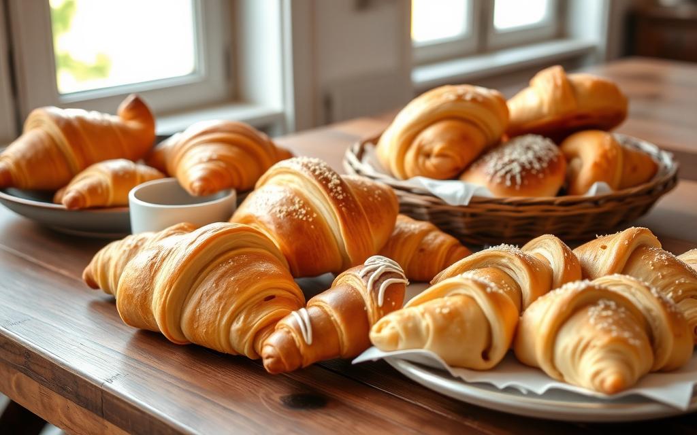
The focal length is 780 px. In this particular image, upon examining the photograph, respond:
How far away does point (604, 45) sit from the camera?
394cm

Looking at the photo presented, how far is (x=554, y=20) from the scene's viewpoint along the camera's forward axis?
399 cm

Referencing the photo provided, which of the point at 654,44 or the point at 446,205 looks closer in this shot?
the point at 446,205

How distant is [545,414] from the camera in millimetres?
560

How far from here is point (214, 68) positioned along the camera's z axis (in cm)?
249

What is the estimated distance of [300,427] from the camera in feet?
1.98

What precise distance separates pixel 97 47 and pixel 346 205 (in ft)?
5.36

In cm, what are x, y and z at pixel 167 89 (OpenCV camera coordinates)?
(-55, -39, 236)

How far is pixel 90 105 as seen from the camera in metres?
2.14

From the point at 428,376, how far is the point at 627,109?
2.37 ft

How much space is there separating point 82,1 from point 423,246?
1637 mm

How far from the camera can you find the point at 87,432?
0.71 metres

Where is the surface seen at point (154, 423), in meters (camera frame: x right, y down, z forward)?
(-0.16, 0.17, 0.62)

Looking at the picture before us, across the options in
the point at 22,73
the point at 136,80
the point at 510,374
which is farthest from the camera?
the point at 136,80

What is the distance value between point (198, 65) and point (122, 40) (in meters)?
0.28

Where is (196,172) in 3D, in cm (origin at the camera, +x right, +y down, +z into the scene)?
(-19, -6, 96)

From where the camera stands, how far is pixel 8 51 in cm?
193

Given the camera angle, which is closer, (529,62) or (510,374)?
(510,374)

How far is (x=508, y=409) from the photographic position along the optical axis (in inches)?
22.4

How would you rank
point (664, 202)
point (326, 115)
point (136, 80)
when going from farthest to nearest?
1. point (326, 115)
2. point (136, 80)
3. point (664, 202)

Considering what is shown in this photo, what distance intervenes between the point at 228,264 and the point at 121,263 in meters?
0.16

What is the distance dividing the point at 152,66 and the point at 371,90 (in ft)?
2.86

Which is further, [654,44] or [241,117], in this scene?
[654,44]
